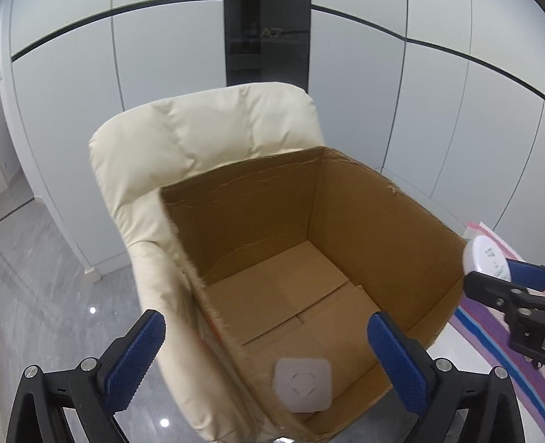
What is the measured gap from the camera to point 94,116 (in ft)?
1.927

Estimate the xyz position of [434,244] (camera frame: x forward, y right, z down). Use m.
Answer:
(0.270, 0.217, 0.025)

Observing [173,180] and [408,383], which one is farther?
[173,180]

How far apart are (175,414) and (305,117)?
36.22 inches

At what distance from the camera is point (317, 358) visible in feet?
1.063

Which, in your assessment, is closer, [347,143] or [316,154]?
[316,154]

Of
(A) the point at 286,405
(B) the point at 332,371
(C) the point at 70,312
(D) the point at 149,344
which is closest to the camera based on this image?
(D) the point at 149,344

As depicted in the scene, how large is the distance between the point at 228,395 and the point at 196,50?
925 millimetres

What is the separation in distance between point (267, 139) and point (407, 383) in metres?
0.532

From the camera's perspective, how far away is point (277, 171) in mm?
370

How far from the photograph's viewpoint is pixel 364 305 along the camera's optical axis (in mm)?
398

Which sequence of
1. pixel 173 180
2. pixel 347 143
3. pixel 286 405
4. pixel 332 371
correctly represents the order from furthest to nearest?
pixel 347 143 → pixel 173 180 → pixel 332 371 → pixel 286 405

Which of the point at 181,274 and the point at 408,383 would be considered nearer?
the point at 408,383

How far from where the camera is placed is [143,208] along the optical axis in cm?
38.3

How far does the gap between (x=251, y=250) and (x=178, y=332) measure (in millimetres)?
224

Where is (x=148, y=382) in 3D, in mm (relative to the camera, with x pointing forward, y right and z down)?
(599, -416, 531)

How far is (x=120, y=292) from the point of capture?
2.832ft

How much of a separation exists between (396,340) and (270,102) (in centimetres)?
54.2

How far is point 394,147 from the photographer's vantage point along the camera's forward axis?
147.1cm

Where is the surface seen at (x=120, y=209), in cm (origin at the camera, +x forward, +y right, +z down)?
(36.1, -26.3, -2.6)

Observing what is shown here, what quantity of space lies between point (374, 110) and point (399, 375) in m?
1.490

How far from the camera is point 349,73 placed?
3.313ft

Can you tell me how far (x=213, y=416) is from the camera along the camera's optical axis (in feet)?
0.589
